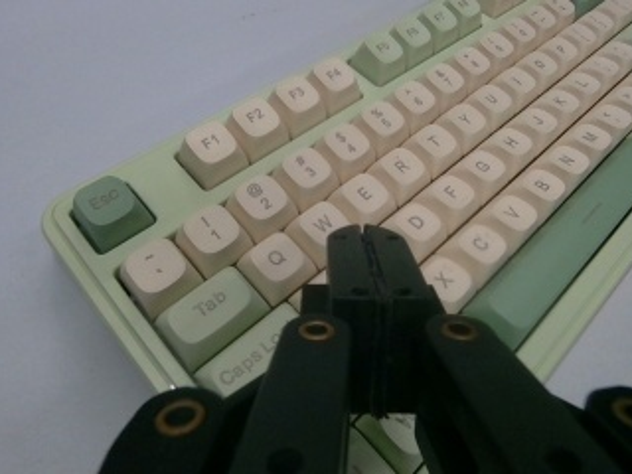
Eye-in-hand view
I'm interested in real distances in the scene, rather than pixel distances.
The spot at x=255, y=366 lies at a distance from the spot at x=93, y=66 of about 19cm.
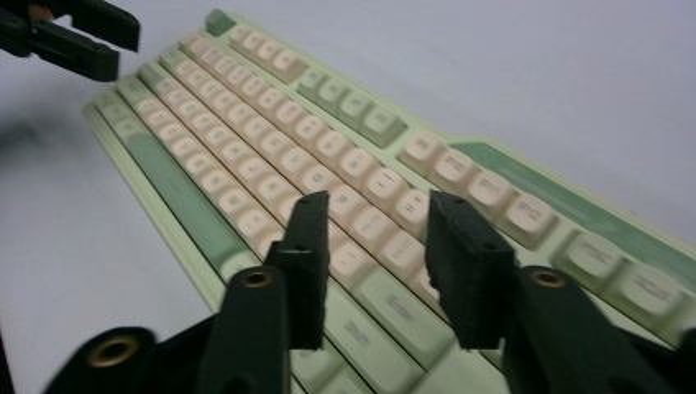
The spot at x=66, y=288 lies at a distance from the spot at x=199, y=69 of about 16cm.
